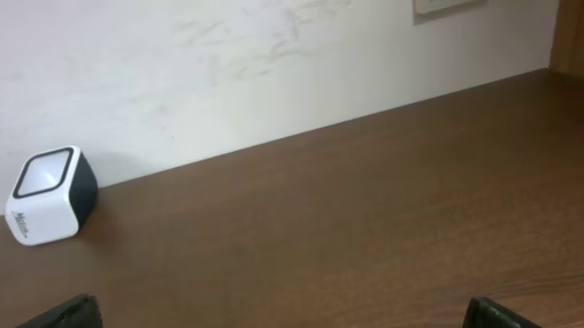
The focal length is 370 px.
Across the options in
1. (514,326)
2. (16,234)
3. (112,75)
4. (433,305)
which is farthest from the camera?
(112,75)

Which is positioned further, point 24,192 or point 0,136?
point 0,136

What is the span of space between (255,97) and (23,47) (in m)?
0.334

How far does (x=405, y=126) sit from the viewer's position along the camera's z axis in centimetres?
58.9

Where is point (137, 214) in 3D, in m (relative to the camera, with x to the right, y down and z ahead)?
(-0.216, 0.071, 0.511)

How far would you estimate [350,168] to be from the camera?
506 millimetres

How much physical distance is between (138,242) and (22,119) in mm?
293

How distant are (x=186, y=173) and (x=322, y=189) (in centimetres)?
24.4

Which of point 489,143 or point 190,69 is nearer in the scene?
point 489,143

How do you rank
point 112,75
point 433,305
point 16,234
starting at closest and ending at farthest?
point 433,305
point 16,234
point 112,75

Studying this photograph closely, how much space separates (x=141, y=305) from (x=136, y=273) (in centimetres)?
5.5

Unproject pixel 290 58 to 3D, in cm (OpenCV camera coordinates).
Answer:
(-0.3, -16.4, 58.7)

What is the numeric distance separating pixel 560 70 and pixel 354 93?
1.197 feet

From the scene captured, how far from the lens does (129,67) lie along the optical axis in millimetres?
547

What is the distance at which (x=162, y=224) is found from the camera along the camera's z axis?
1.550ft

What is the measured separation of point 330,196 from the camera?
0.454 meters

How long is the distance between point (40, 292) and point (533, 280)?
48.3 centimetres

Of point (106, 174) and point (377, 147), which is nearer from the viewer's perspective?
point (377, 147)

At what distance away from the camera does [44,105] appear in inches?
21.55

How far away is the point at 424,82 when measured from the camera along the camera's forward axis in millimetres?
649

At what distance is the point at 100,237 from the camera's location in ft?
1.566

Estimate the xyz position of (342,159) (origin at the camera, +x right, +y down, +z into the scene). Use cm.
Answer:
(7.1, -0.6, 53.4)

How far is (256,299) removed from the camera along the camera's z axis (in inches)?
12.89
